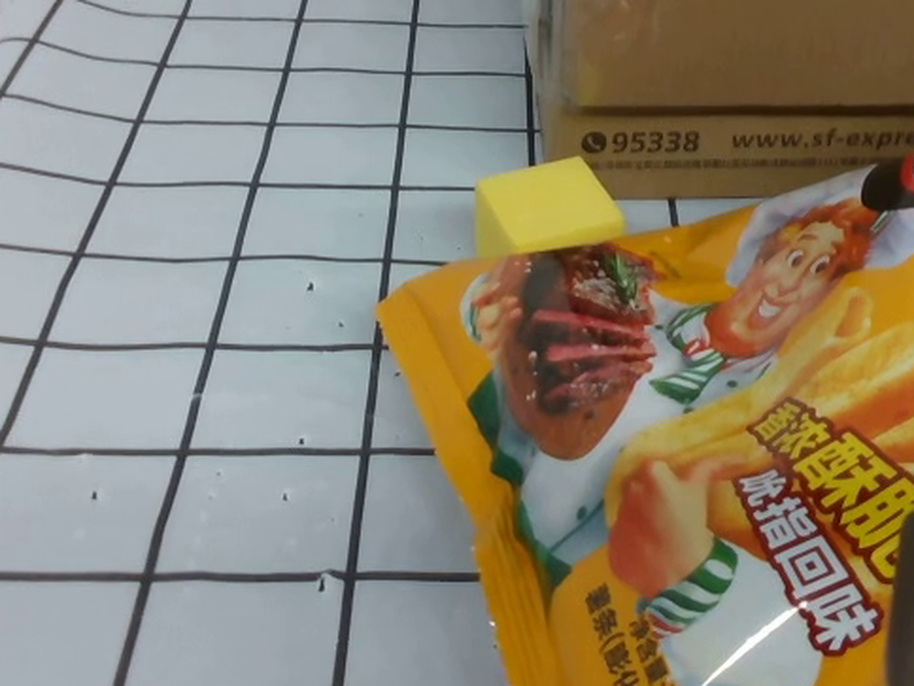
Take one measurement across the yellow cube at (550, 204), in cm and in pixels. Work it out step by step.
Actual size ≈ 4.2 cm
Edges: (476, 216), (608, 196)
Apparent size = √((608 - 476)² + (216 - 196)²) = 134 px
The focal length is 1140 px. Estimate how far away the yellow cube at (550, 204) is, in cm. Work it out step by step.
Depth = focal length × actual size / apparent size = 1140 × 4.2 / 134 = 35.7 cm
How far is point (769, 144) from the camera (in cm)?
39.2
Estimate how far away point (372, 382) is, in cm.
33.7
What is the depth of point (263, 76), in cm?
46.7
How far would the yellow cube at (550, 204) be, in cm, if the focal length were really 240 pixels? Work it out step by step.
Depth = focal length × actual size / apparent size = 240 × 4.2 / 134 = 7.5 cm
